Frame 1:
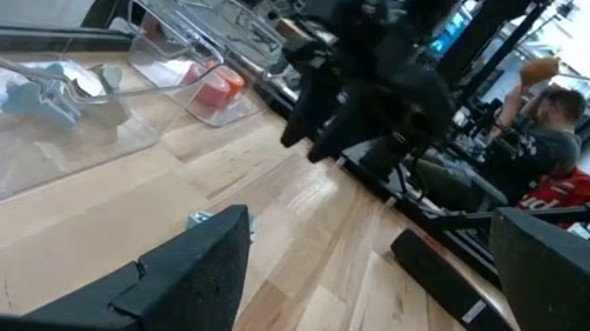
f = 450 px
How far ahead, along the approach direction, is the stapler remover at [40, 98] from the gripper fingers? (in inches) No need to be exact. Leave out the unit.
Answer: 10
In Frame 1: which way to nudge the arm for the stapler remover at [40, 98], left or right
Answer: left
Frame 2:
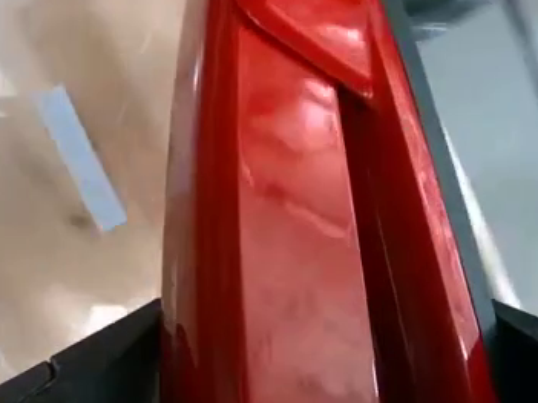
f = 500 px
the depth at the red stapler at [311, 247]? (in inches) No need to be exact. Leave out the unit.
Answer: 3
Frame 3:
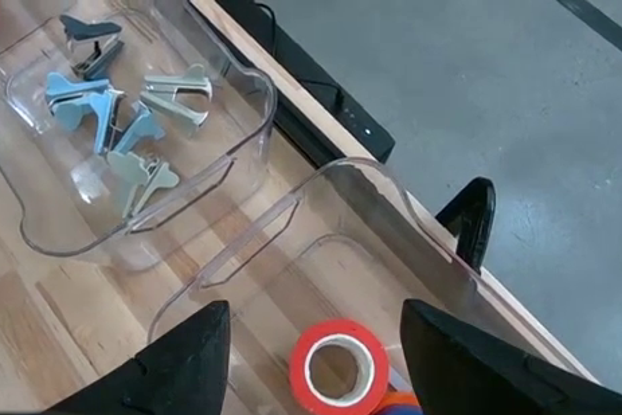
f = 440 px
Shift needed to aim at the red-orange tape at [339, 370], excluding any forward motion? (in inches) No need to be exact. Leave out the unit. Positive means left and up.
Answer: [-1, -5]
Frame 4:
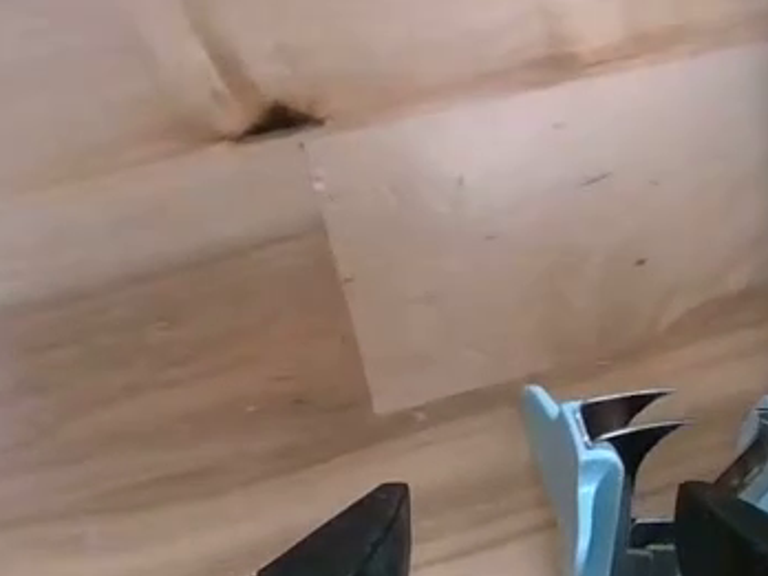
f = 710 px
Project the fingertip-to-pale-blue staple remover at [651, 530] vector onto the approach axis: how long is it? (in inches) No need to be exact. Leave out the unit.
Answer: 1
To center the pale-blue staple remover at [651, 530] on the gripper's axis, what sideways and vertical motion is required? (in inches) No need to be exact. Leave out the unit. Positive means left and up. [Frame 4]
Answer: [-1, -1]
